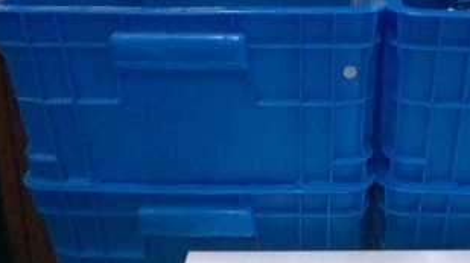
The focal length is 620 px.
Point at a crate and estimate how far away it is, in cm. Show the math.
Position in the image: (171, 60)
Edge pixels: (4, 57), (374, 63)
Apparent size = sqrt((374 - 4)^2 + (63 - 57)^2) = 370 px
Actual size: about 29.0 cm
Distance from the camera = focal length * actual size / apparent size = 620 * 29.0 / 370 = 48.6 cm
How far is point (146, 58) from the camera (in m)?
0.463
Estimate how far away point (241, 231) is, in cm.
54.8
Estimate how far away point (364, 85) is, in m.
0.502
